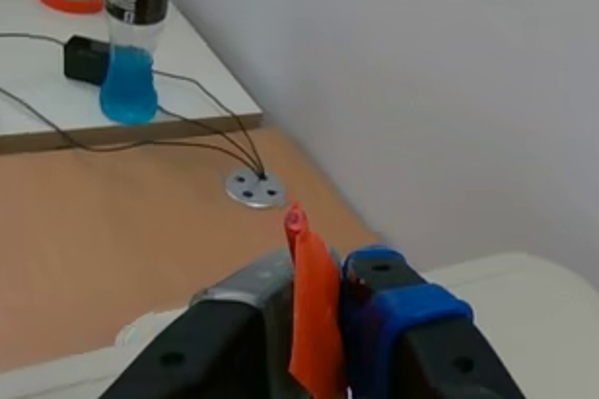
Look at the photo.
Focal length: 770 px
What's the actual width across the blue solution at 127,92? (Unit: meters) Roughly 0.061 m.
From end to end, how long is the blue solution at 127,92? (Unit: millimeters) Roughly 91 mm.
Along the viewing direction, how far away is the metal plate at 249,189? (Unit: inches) Roughly 35.9 in.
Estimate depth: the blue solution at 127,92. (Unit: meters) Roughly 0.919 m.
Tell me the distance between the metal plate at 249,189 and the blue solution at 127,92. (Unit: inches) Roughly 7.6 in.
